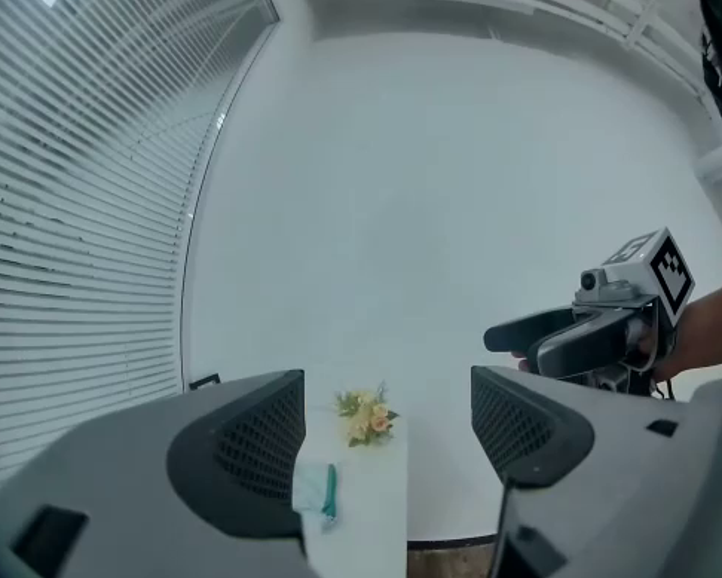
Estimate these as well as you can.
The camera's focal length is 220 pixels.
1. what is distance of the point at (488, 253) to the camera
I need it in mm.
703
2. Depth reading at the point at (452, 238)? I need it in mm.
731
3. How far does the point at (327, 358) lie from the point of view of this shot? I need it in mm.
806
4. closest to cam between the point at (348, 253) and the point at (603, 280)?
point at (603, 280)
